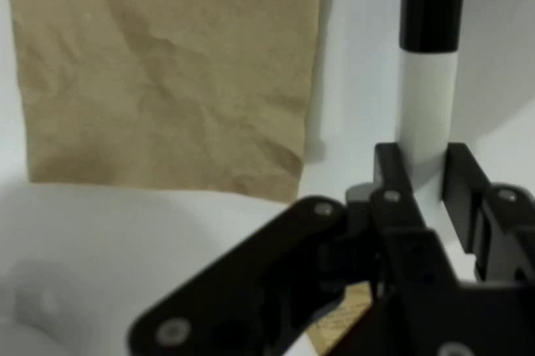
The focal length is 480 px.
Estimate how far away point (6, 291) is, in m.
0.208
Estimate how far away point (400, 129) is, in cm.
15.8
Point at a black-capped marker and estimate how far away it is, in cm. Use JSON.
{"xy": [432, 4], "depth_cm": 13.8}
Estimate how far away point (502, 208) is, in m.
0.121
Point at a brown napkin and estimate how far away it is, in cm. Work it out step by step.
Pixel: (173, 36)
Edge pixels: (14, 44), (317, 44)
Apparent span = 317 - 14 = 303 px
Actual span: about 10.1 cm
Distance = focal length * actual span / apparent span = 480 * 10.1 / 303 = 16.0 cm
